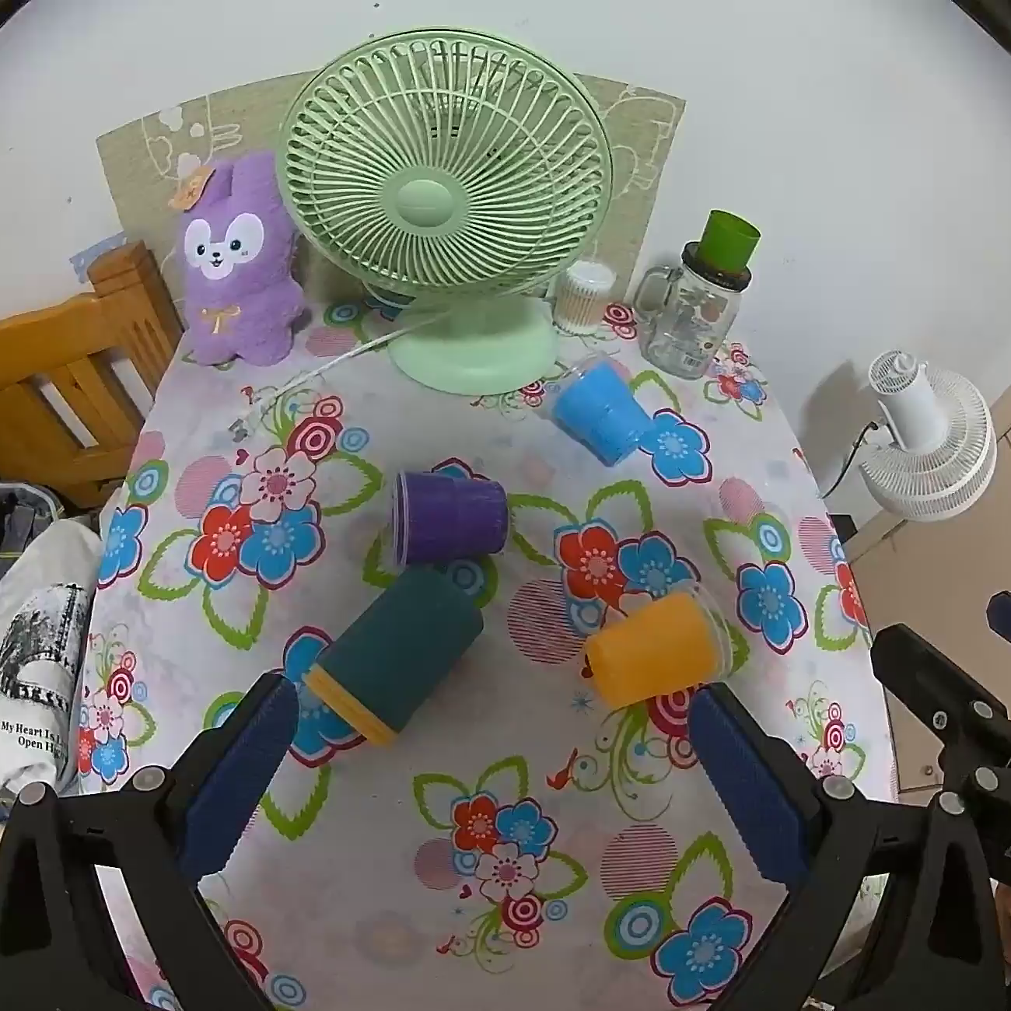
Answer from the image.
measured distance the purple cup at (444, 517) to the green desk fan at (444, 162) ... 22cm
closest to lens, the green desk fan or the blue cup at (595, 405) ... the green desk fan
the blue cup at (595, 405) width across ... 8cm
